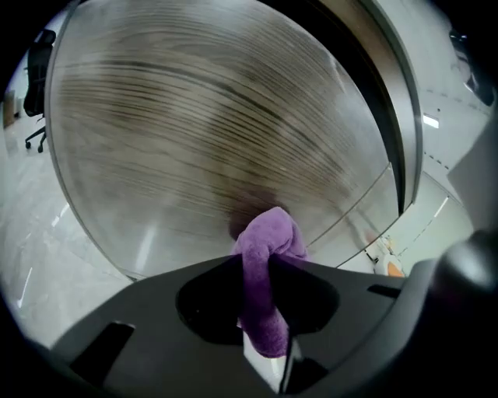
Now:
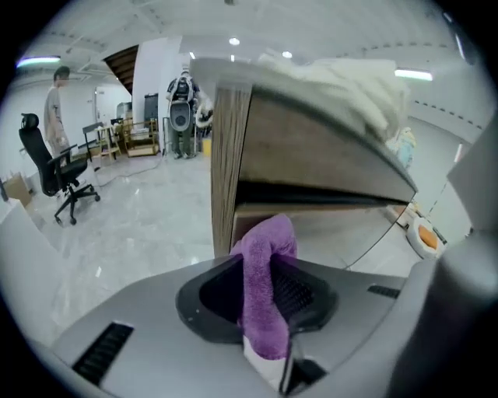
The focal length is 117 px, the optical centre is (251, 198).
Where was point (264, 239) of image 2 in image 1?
moved
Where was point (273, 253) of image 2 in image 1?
on the gripper
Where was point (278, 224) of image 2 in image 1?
moved
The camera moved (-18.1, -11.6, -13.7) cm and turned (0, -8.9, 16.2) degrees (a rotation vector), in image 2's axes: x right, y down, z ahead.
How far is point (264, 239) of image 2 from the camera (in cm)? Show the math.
Same point in image 1: it moved, so can't triangulate
Estimated depth ≈ 9.5 cm
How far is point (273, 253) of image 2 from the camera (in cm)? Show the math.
Same point in image 1: it moves with the camera, so can't triangulate
Estimated depth ≈ 9.8 cm
